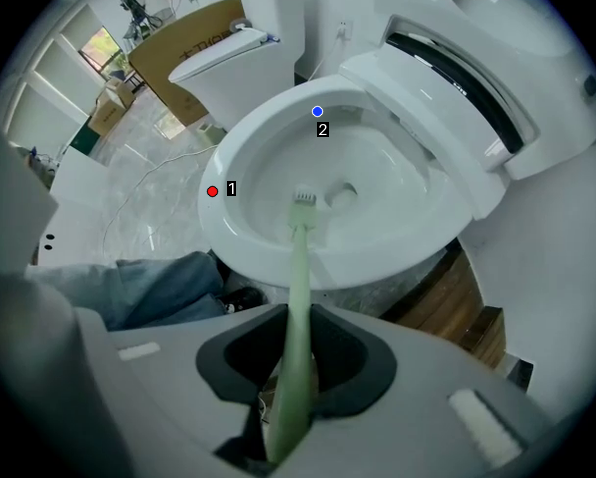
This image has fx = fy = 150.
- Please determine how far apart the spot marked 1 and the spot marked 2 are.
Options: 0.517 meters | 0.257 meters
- 0.257 meters
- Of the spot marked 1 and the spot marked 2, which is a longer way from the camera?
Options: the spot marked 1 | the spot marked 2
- the spot marked 2
